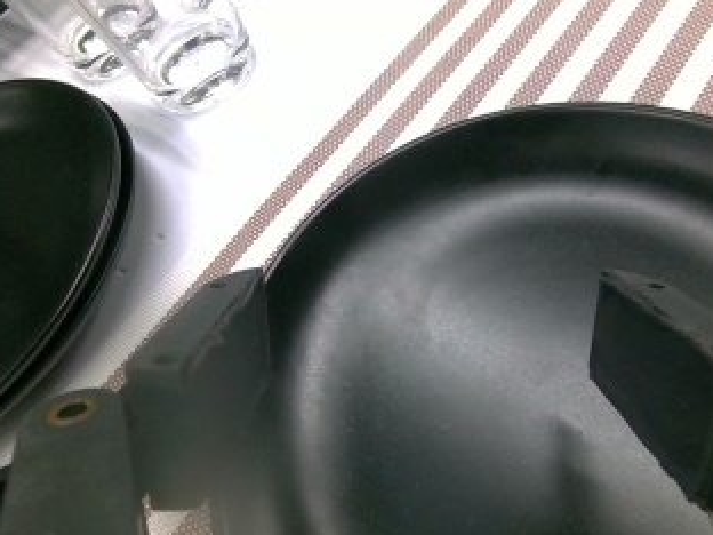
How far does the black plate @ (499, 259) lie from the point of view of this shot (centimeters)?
18 cm, roughly.
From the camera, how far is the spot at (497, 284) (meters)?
I'd say 0.17 m.
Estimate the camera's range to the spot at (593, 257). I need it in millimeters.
About 166 mm from the camera.
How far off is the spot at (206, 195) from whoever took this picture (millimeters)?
Roughly 245 mm.
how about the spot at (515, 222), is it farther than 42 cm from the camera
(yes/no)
No.
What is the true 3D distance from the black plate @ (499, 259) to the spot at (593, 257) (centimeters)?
3 cm or so.
